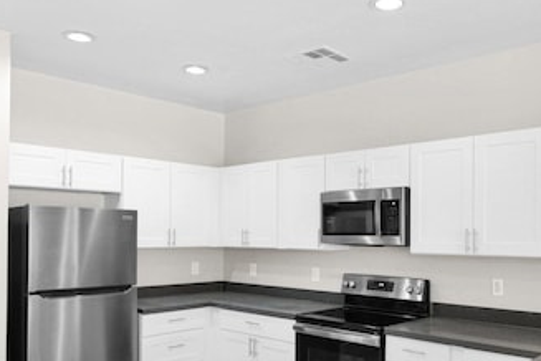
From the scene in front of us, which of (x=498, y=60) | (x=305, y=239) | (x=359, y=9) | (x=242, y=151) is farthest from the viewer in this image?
(x=242, y=151)

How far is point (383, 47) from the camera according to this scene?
3443 mm

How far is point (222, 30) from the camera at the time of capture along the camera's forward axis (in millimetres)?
3276

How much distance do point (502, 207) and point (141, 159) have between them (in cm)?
277

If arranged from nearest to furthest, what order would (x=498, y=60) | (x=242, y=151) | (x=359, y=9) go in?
1. (x=359, y=9)
2. (x=498, y=60)
3. (x=242, y=151)

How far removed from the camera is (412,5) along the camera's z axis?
2.82 m

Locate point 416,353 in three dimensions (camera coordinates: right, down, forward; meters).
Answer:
(0.85, 1.01, 2.98)

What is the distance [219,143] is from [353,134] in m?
1.61

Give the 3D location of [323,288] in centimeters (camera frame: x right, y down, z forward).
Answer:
(44, 90, 435)

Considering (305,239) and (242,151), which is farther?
(242,151)

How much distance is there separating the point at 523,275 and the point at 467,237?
45 cm

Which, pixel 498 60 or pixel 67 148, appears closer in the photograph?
pixel 498 60

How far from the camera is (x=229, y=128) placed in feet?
17.7

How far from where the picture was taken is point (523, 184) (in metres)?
2.93

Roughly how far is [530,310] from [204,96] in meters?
3.12

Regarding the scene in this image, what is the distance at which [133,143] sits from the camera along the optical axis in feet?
15.6

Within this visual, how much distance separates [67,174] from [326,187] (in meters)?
1.88

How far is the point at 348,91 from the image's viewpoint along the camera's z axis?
14.3ft

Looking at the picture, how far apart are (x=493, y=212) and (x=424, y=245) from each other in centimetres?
50

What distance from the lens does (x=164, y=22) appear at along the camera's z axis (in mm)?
3179

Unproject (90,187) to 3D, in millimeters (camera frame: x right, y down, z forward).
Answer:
(-1336, 69, 4119)

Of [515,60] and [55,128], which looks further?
[55,128]

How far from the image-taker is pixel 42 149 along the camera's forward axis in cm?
387
